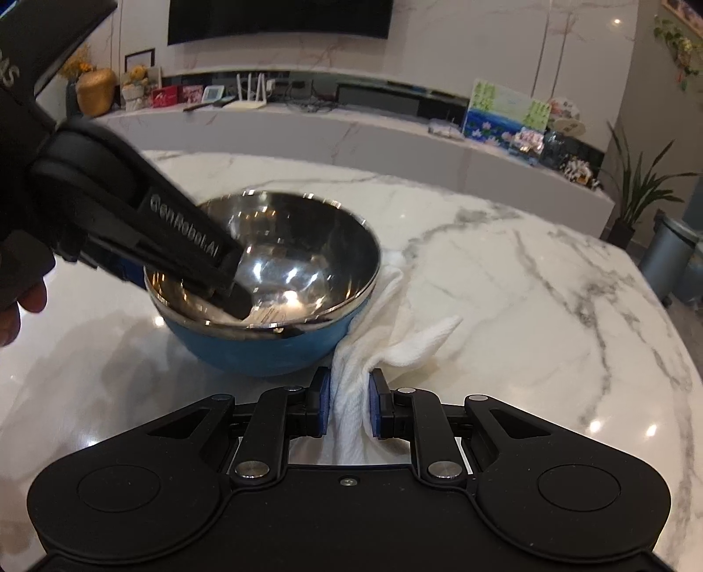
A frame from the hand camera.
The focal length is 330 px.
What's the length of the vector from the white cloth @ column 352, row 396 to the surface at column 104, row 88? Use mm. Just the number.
2436
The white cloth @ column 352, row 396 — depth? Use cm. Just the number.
12.6
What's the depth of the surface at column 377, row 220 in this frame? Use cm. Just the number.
35.1
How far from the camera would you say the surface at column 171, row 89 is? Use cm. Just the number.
141.4
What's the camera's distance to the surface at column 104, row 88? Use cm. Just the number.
134.7
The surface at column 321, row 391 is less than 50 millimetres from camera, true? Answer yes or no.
no
